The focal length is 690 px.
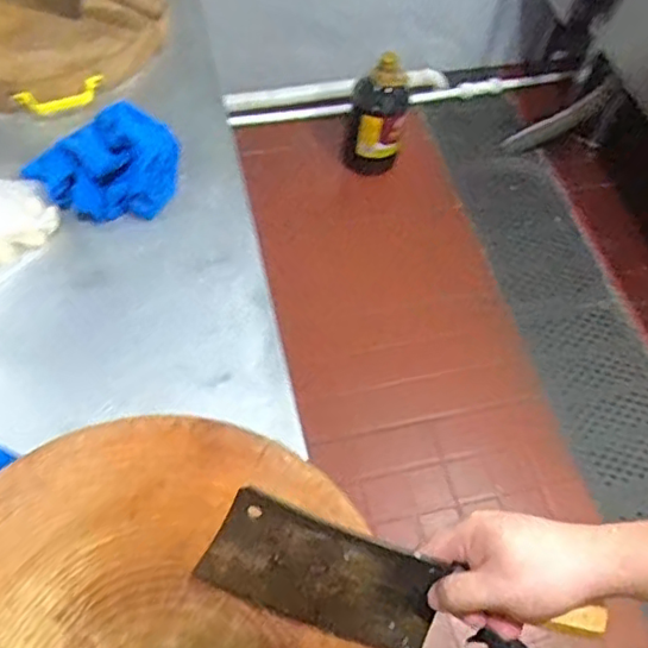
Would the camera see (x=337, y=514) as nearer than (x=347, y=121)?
Yes

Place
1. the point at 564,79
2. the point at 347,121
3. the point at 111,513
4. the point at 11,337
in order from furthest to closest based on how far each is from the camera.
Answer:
the point at 564,79, the point at 347,121, the point at 11,337, the point at 111,513

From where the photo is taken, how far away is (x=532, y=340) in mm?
1873

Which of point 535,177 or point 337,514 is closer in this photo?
point 337,514

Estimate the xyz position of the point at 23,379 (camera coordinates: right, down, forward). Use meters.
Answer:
(-0.318, 0.059, 0.731)

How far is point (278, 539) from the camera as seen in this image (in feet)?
1.58

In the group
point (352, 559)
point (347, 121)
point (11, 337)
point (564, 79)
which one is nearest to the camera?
point (352, 559)

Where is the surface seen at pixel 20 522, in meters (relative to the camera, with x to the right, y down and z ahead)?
(-0.242, 0.158, 0.553)

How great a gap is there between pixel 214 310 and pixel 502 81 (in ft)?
6.35

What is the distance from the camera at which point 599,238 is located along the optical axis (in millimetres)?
1996

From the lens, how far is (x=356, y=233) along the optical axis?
77.20 inches

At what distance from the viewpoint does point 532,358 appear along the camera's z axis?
6.072 feet

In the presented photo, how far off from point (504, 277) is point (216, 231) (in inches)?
48.71

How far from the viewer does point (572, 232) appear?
202.7 centimetres

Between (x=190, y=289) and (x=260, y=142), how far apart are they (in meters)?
1.22

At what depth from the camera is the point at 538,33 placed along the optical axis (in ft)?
6.68

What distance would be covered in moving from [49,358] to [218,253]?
8.57 inches

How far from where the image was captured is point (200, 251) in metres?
0.81

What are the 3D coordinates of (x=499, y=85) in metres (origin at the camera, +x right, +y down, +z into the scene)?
(0.600, -0.815, 2.366)

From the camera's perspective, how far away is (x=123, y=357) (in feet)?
2.46

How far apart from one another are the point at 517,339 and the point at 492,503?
0.48 metres

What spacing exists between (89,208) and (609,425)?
1.46 m

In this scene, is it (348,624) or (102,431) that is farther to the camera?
(102,431)
